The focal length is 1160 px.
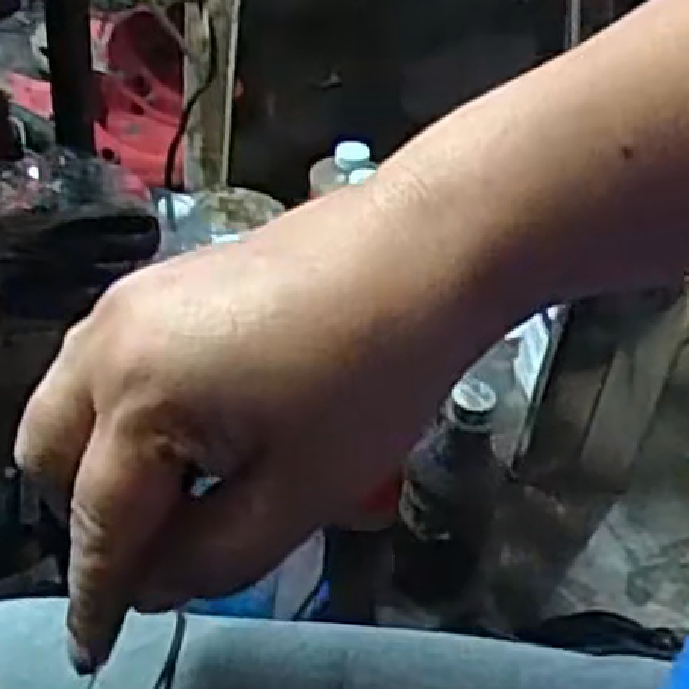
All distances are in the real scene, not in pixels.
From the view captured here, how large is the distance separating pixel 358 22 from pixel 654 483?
83.0cm

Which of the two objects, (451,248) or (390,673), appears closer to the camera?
(451,248)

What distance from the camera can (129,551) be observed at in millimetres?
269

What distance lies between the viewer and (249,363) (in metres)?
0.254

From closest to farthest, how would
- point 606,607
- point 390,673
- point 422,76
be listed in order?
1. point 390,673
2. point 606,607
3. point 422,76

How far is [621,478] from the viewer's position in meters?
0.984

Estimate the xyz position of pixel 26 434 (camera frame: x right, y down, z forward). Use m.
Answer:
(-0.077, 0.022, 0.279)

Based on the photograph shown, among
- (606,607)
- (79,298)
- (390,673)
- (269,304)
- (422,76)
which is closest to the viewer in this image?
(269,304)

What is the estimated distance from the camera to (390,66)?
4.987 ft

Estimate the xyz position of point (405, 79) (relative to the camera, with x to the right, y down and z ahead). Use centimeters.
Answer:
(8.0, -34.7, 150.9)

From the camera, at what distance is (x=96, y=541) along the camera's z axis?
26.7cm

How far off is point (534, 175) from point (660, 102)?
36 mm

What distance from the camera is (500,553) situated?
916mm

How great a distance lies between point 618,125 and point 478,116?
0.106 feet

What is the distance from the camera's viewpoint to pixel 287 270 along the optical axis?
0.869 ft

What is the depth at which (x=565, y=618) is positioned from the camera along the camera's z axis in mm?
863

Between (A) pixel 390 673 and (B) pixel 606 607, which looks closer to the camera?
(A) pixel 390 673

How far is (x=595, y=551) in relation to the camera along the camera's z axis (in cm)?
93.7

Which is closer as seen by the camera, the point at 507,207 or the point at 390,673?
the point at 507,207

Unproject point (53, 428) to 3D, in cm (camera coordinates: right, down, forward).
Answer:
(-6.9, 2.0, 27.4)

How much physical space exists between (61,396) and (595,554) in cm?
72.8

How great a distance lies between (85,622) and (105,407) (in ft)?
0.194

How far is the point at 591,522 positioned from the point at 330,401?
0.745 m
